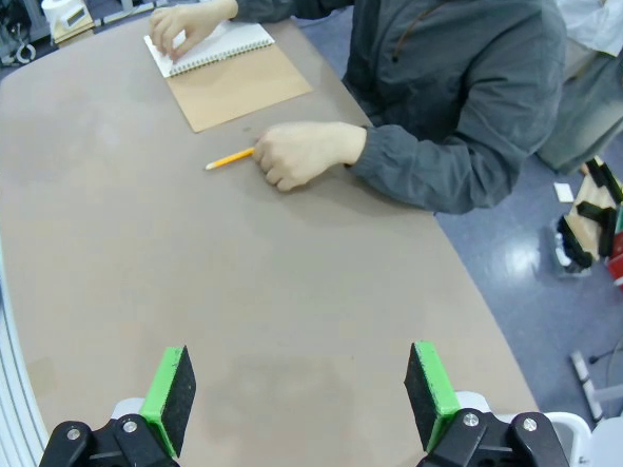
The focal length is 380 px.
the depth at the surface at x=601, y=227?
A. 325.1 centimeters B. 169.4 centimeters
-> B.
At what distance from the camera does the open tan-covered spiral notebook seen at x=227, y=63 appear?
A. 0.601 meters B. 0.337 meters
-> A.
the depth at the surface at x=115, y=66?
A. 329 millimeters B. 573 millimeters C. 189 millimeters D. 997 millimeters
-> B.
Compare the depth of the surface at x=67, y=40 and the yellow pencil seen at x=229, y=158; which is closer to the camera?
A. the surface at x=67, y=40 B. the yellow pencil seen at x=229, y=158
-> B.
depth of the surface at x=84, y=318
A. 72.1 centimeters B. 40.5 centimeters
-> B.
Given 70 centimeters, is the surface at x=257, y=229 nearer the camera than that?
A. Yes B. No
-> A.
